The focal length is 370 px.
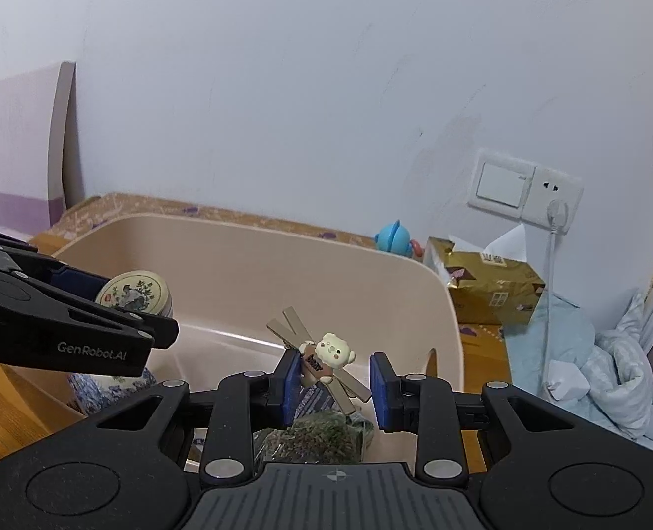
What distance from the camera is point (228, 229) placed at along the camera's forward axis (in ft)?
1.001

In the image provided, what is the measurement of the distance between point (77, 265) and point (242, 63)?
15.75 inches

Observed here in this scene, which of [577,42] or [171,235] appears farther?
[577,42]

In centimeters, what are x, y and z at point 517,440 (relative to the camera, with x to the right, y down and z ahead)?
(3.8, 3.4, 6.0)

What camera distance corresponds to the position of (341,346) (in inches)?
5.45

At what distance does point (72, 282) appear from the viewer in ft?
0.618

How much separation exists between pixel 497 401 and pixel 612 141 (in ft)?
1.801

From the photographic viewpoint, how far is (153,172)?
0.635 metres

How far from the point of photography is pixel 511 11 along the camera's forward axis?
0.370 m

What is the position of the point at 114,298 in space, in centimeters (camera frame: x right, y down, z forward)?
(-13.3, 2.0, 20.5)

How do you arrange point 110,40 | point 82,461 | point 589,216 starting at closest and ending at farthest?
point 82,461, point 589,216, point 110,40

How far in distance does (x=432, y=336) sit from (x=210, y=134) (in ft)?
1.631

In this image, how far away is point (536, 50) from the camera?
15.22 inches

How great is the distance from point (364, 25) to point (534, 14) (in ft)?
0.791

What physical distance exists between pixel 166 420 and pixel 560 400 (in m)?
0.456

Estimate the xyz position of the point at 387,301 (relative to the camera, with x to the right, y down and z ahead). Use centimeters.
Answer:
(4.9, 2.9, 29.9)

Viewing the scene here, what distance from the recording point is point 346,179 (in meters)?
0.554

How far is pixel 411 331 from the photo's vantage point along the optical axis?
0.944ft

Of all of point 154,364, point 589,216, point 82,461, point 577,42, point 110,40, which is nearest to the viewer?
point 82,461

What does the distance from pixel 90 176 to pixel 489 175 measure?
77.8 centimetres

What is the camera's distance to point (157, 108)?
1.872 feet

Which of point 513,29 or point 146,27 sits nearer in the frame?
point 513,29

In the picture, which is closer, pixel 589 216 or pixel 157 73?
pixel 589 216
